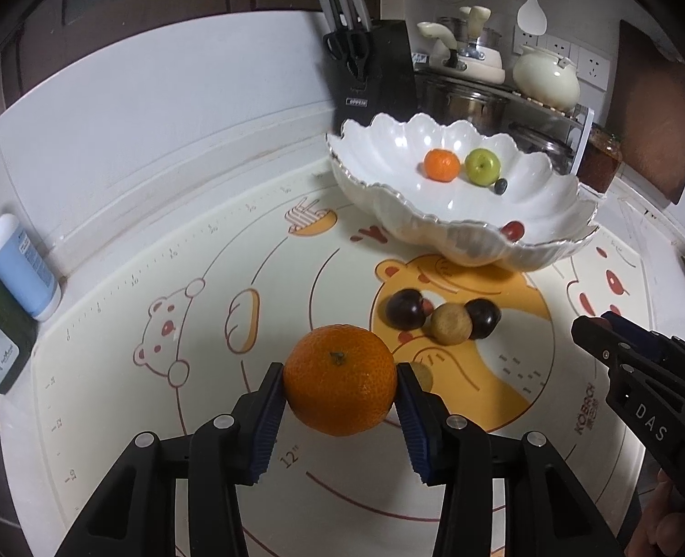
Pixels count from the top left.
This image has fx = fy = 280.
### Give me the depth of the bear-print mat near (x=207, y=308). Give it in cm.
19.6 cm.

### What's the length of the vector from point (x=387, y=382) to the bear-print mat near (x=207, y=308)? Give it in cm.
15.8 cm.

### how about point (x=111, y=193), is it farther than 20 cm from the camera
Yep.

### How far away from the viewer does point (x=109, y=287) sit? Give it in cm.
21.4 cm.

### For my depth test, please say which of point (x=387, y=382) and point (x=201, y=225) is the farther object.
Point (x=201, y=225).

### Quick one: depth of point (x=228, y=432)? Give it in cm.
6.4 cm.

